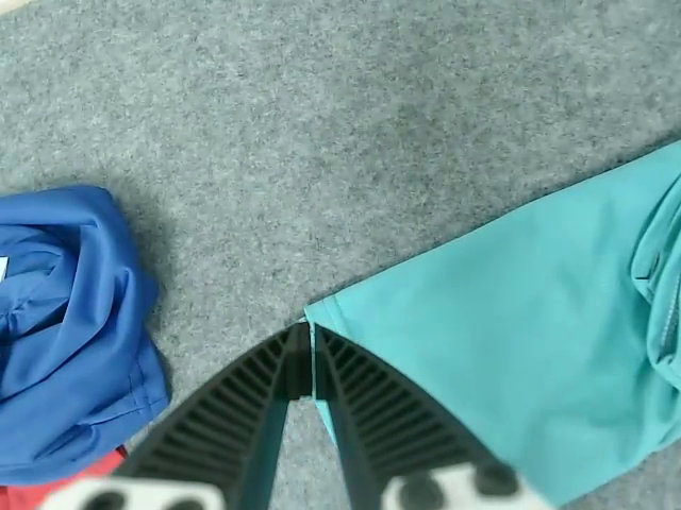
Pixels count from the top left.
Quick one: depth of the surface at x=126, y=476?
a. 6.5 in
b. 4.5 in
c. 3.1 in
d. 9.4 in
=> c
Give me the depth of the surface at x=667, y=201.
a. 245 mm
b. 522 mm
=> a
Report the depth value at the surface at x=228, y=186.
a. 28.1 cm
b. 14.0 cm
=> a
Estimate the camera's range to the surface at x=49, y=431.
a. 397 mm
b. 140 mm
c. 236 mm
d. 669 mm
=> c
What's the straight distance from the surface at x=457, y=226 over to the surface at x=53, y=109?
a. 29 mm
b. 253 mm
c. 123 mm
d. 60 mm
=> b
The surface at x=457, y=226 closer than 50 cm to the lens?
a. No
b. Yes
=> b
